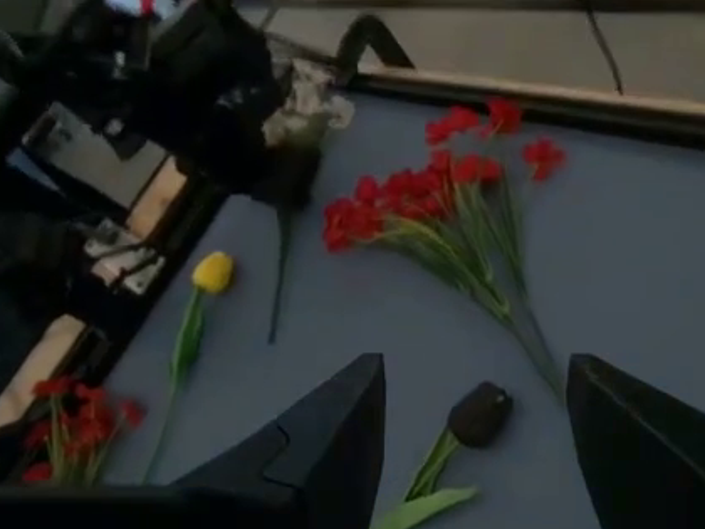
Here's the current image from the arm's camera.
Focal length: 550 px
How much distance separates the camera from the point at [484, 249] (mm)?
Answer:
427
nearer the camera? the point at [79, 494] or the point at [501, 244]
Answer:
point at [79, 494]
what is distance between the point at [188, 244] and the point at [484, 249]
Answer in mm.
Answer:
403
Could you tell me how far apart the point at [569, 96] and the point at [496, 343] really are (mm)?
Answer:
227
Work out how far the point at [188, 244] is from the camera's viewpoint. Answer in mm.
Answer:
695
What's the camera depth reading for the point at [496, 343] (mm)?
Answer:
401
